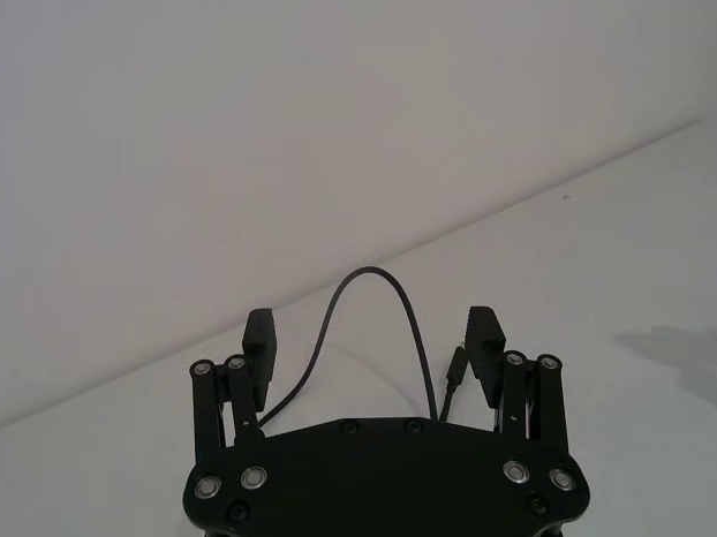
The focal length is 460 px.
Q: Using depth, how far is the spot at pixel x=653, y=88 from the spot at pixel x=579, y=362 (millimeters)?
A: ~483 mm.
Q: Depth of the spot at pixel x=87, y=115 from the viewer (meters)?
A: ~0.323 m.
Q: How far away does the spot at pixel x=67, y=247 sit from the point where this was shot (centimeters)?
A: ~34.8 cm.
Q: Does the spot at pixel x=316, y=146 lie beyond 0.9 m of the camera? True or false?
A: False.
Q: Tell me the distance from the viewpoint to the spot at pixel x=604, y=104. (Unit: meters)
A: ~0.547 m.
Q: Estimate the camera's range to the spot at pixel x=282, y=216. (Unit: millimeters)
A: ~429 mm.
